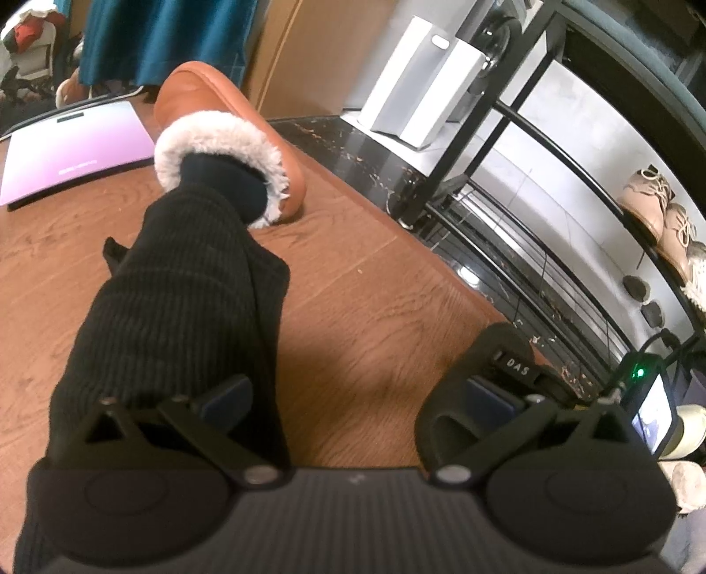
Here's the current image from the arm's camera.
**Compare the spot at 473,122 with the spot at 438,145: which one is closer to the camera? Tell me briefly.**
The spot at 473,122, it seems.

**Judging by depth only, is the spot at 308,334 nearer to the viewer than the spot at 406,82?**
Yes

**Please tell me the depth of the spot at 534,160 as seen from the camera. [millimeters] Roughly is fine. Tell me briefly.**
Roughly 1443 millimetres.

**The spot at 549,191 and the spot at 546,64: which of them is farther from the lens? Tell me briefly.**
The farther one is the spot at 549,191.

